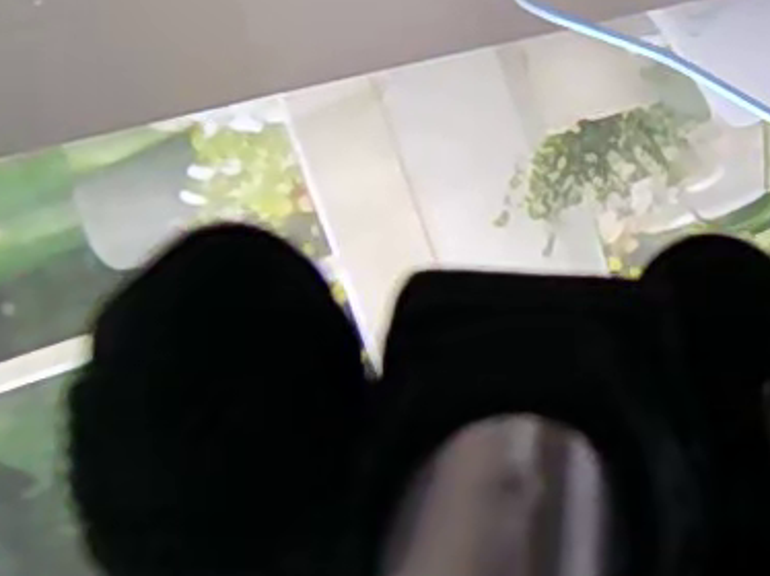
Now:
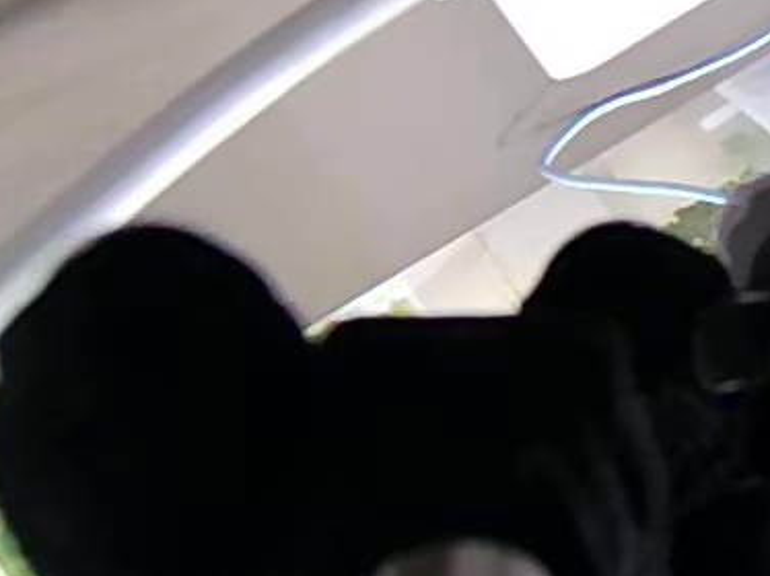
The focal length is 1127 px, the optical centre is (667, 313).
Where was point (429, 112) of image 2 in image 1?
out of view
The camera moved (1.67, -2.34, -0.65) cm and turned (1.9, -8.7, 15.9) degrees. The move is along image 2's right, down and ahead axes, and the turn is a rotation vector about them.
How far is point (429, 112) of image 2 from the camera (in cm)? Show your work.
Same point in image 1: out of view, so can't triangulate
Estimated depth ≈ 29.6 cm
